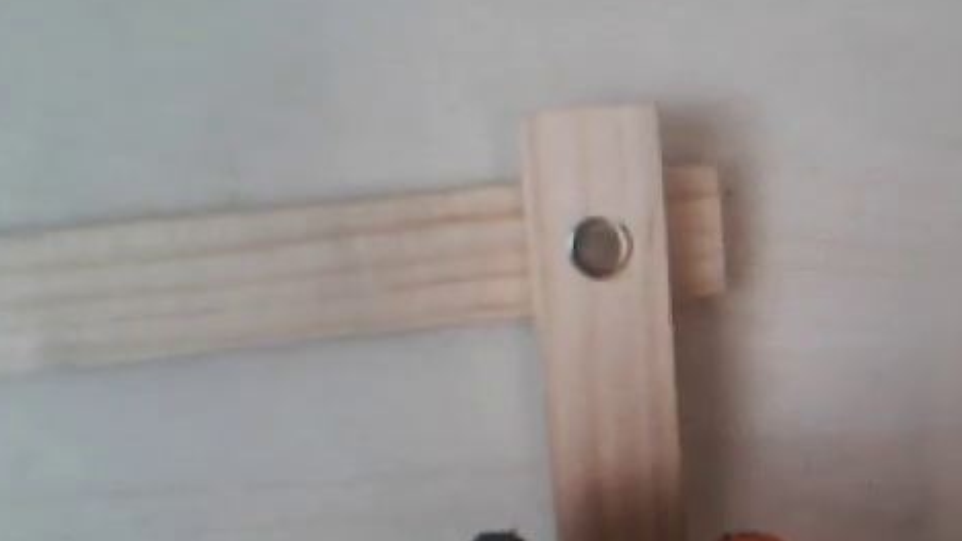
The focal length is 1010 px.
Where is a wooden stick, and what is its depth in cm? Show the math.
Pixel: (149, 289)
Edge pixels: (242, 213), (256, 346)
Size in pixels = √((256 - 242)² + (346 - 213)²) = 134 px
Real size ≈ 1.8 cm
Distance from the camera = focal length · real size / size in pixels = 1010 · 1.8 / 134 = 13.6 cm
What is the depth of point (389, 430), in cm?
14.4
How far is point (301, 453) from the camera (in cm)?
14.3
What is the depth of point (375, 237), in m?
0.135
